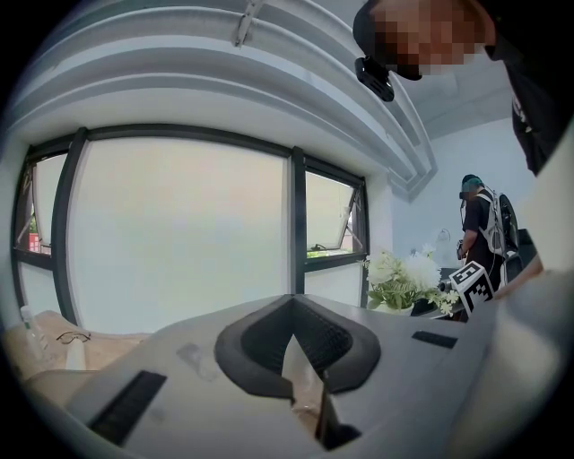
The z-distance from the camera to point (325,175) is 1.152m.
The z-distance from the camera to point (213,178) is 0.731m.
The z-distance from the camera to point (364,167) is 1.153m.
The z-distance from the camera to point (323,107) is 0.743m.
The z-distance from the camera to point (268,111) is 0.585m.
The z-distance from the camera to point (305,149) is 0.946m.
